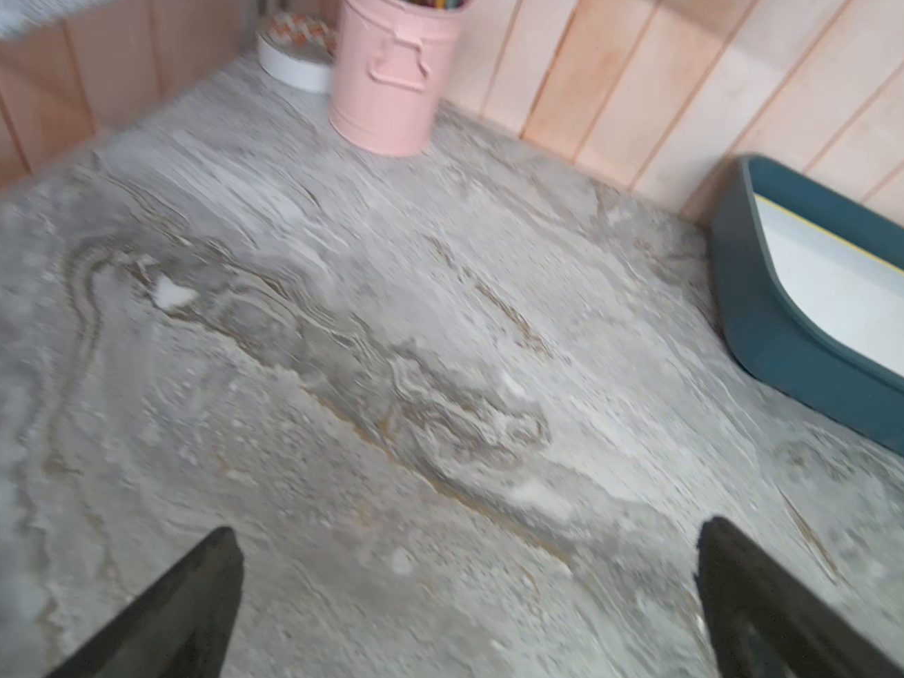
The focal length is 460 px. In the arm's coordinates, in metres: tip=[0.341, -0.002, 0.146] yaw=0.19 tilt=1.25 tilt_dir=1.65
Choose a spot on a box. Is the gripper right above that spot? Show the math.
Box: at (852, 387)
Spot straight below the gripper: (366, 644)
Offset right in the image ~ 0.305 m
Offset up in the image ~ 0.140 m
Image right, in the arm's axes = (cos(yaw), sin(yaw)) = (cos(0.19), sin(0.19)) = (0.982, 0.189)
Image up, in the arm's axes = (-sin(yaw), cos(yaw)) = (-0.189, 0.982)
Move = offset right * image right + offset up * image up = 0.305 * (0.982, 0.189) + 0.140 * (-0.189, 0.982) = (0.273, 0.195) m
Target = tip + move = (0.341, -0.002) + (0.273, 0.195) = (0.614, 0.193) m
Length of the move = sqrt(0.273**2 + 0.195**2) = 0.335 m
Lined up (within 0.02 m)? 0.335 >= 0.02, so no
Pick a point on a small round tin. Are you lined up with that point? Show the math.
Small round tin: at (295, 58)
Spot straight below the gripper: (366, 644)
Offset right in the image ~ -0.123 m
Offset up in the image ~ 0.368 m
Image right, in the arm's axes = (cos(yaw), sin(yaw)) = (cos(0.19), sin(0.19)) = (0.982, 0.189)
Image up, in the arm's axes = (-sin(yaw), cos(yaw)) = (-0.189, 0.982)
Move = offset right * image right + offset up * image up = -0.123 * (0.982, 0.189) + 0.368 * (-0.189, 0.982) = (-0.190, 0.338) m
Target = tip + move = (0.341, -0.002) + (-0.190, 0.338) = (0.151, 0.336) m
Length of the move = sqrt((-0.190)**2 + 0.338**2) = 0.388 m
Lined up (within 0.02 m)? 0.388 >= 0.02, so no
